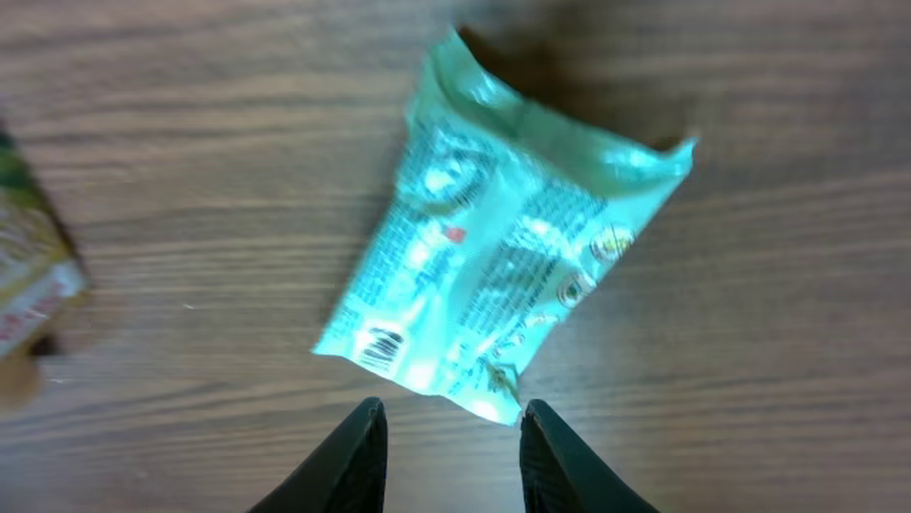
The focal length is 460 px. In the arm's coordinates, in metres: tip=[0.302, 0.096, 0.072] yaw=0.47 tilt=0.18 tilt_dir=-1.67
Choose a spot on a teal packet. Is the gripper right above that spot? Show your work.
Teal packet: pixel (533, 193)
Where the gripper would land: (469, 271)
Offset right in the picture ≈ 0.016 m
Offset up in the picture ≈ 0.029 m
Picture right, in the arm's axes = (cos(yaw), sin(yaw)) = (cos(0.47), sin(0.47)) = (0.892, 0.453)
Picture up, in the arm's axes = (-sin(yaw), cos(yaw)) = (-0.453, 0.892)
Move = offset right × picture right + offset up × picture up = 0.016 × (0.892, 0.453) + 0.029 × (-0.453, 0.892) = (0.001, 0.033) m
New position = tip + move = (0.302, 0.096) + (0.001, 0.033) = (0.303, 0.129) m
Distance to move = √(0.001² + 0.033²) = 0.033 m
Lined up (within 0.02 m)? 0.033 ≥ 0.02, so no
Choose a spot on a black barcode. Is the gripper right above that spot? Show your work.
Black barcode: pixel (377, 356)
Where the gripper would land: (469, 271)
Offset right in the picture ≈ -0.032 m
Offset up in the picture ≈ -0.040 m
Picture right, in the arm's axes = (cos(yaw), sin(yaw)) = (cos(0.47), sin(0.47)) = (0.892, 0.453)
Picture up, in the arm's axes = (-sin(yaw), cos(yaw)) = (-0.453, 0.892)
Move = offset right × picture right + offset up × picture up = -0.032 × (0.892, 0.453) + (-0.040) × (-0.453, 0.892) = (-0.010, -0.050) m
New position = tip + move = (0.302, 0.096) + (-0.010, -0.050) = (0.292, 0.046) m
Distance to move = √((-0.010)² + (-0.050)²) = 0.051 m
Lined up (within 0.02 m)? 0.051 ≥ 0.02, so no
